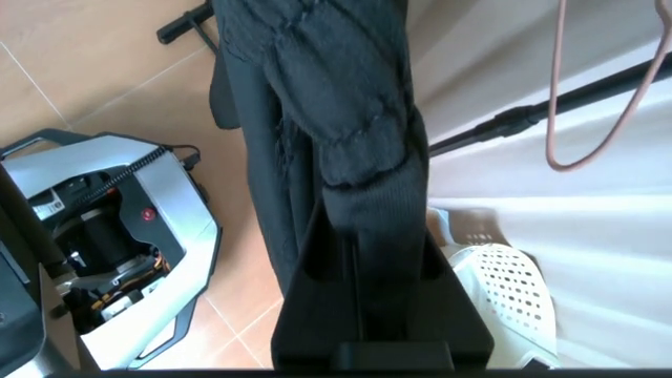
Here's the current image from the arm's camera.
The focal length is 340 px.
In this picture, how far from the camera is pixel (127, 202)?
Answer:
about 81.7 cm
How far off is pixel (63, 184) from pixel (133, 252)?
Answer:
about 22.5 cm
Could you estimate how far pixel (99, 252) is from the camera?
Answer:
about 81.1 cm
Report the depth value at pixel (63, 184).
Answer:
about 78.7 cm
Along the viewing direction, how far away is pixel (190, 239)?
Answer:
about 84.5 cm
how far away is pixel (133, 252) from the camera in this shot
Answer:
about 83.9 cm
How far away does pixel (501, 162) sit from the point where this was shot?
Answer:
about 82.1 cm
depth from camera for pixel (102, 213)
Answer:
about 80.8 cm
